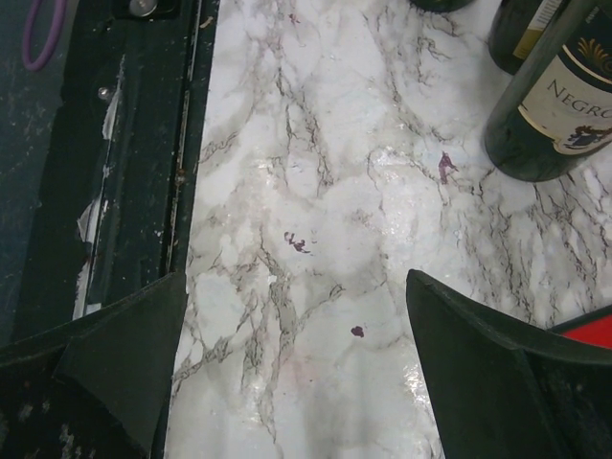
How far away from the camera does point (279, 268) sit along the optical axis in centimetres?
29.7

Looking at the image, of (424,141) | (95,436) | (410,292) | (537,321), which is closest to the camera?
(95,436)

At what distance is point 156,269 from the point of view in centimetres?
31.2

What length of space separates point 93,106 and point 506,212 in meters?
0.38

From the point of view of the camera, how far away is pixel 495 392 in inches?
3.00

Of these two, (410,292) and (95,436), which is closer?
(95,436)

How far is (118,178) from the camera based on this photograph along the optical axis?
33.6 centimetres

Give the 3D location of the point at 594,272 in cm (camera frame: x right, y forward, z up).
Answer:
(20.9, 26.6, -3.1)

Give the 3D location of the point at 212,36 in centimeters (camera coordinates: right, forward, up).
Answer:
(-9.2, 36.8, 18.9)

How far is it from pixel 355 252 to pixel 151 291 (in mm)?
193

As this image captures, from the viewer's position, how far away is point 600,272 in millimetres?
266

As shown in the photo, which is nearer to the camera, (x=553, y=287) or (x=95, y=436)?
(x=95, y=436)

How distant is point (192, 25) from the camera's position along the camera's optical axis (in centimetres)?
37.4

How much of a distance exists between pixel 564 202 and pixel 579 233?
2.5 cm

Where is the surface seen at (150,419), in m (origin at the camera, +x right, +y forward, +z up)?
(-0.048, 0.114, -0.058)

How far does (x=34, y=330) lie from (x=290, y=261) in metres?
0.22

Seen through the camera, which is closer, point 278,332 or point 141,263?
point 278,332

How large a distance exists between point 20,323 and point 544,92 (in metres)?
0.41

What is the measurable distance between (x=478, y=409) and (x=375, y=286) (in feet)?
0.65

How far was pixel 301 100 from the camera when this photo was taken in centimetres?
33.4

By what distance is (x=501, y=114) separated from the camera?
0.27 meters

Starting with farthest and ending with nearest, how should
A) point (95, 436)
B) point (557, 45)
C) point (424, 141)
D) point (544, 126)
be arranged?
point (424, 141) → point (544, 126) → point (557, 45) → point (95, 436)

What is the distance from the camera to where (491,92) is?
1.025ft
